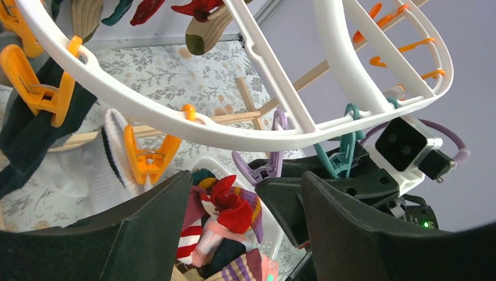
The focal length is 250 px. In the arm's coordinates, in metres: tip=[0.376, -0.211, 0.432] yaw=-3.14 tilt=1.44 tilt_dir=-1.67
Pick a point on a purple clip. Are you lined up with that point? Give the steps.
Purple clip: pixel (271, 170)
Where the gripper would land, going straight down: (106, 249)
Offset right in the image ≈ 0.034 m
Offset up in the image ≈ 0.018 m
Image right, in the arm's axes = (cos(yaw), sin(yaw)) = (cos(-3.14), sin(-3.14)) = (-1.000, -0.002)
Image up, in the arm's axes = (-sin(yaw), cos(yaw)) = (0.002, -1.000)
Move = offset right × image right + offset up × image up = 0.034 × (-1.000, -0.002) + 0.018 × (0.002, -1.000) = (-0.034, -0.018) m
Goal = tip + move = (0.376, -0.211) + (-0.034, -0.018) = (0.342, -0.229) m
Length of the move = √((-0.034)² + (-0.018)²) = 0.038 m
Lined up (within 0.02 m)? 0.038 ≥ 0.02, so no
